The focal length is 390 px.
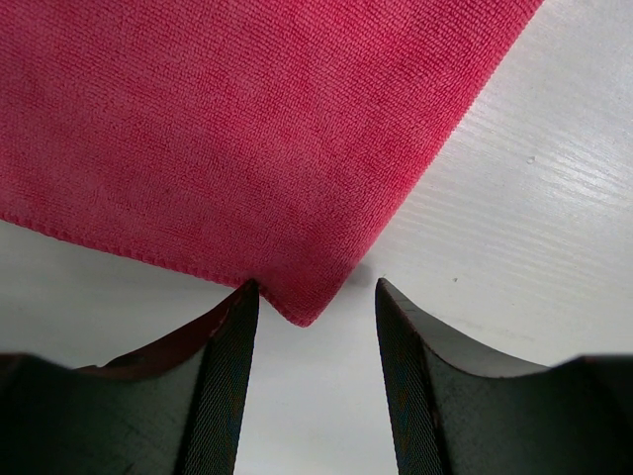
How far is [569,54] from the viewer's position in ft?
0.374

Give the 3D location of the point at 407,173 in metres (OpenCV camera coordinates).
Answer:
(0.030, -0.022, 0.125)

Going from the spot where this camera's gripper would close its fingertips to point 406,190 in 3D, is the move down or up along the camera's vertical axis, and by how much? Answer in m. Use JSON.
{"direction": "up", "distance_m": 0.035}

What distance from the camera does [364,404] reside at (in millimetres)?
200

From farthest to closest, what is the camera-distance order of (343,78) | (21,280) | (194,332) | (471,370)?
(21,280) > (343,78) > (194,332) > (471,370)

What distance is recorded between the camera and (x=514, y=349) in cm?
18.7

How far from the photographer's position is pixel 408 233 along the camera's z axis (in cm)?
14.4

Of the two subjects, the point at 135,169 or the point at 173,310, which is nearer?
the point at 135,169

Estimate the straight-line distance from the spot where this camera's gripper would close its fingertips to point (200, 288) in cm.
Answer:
4.4

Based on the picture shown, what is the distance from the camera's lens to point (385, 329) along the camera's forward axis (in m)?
0.125

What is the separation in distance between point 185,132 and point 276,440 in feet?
0.566

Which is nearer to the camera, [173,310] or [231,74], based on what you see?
[231,74]

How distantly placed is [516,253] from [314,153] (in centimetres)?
9.4

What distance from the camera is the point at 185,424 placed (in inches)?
2.69

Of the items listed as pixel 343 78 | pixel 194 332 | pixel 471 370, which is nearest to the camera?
pixel 471 370

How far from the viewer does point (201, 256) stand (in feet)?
0.474

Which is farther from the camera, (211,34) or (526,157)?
(526,157)

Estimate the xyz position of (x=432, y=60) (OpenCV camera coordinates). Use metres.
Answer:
(0.034, -0.052, 0.109)

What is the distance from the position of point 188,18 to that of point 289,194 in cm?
5.9

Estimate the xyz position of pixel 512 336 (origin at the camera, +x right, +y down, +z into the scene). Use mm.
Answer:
(94, 46, 181)

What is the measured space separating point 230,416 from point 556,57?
14.1 centimetres

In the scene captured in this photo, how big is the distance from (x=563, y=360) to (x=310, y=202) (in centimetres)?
16.5

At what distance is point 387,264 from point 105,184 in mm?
105

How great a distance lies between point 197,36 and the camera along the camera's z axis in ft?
0.345

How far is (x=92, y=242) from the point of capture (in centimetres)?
13.7

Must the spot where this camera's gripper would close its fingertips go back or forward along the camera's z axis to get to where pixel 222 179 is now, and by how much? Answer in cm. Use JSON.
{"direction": "back", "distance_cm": 2.1}

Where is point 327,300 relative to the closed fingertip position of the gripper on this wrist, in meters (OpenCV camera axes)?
(0.007, 0.006, 0.004)
